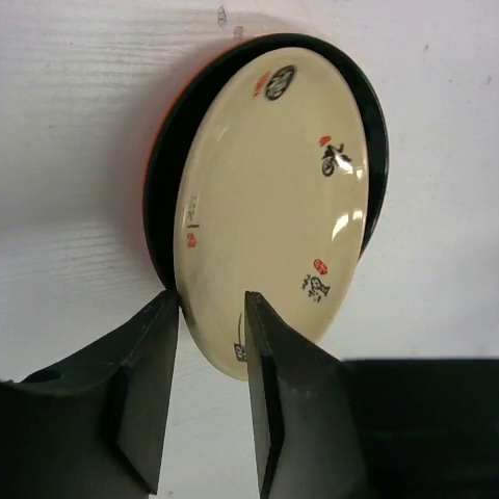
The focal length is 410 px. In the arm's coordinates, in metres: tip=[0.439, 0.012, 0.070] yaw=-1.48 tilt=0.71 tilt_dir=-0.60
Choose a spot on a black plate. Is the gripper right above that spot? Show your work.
Black plate: pixel (163, 177)
Spot straight below the gripper: (196, 286)
Error right in the picture ≈ -0.002 m
Error up in the picture ≈ 0.039 m
Picture right, in the arm's axes = (cos(yaw), sin(yaw)) = (cos(-1.48), sin(-1.48)) = (0.091, -0.996)
Picture up, in the arm's axes = (-sin(yaw), cos(yaw)) = (0.996, 0.091)
Move = error right × picture right + error up × picture up = -0.002 × (0.091, -0.996) + 0.039 × (0.996, 0.091) = (0.039, 0.006) m
Target = tip + move = (0.439, 0.012) + (0.039, 0.006) = (0.478, 0.018) m
Length of the move = √(0.039² + 0.006²) = 0.039 m
Lined up (within 0.02 m)? 0.039 ≥ 0.02, so no
